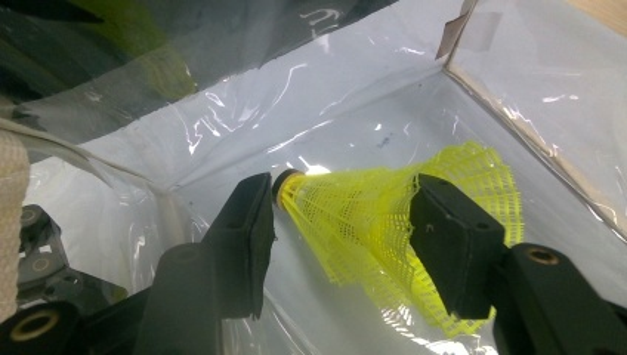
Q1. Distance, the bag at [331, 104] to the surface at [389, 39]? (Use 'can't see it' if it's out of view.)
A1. 8.8cm.

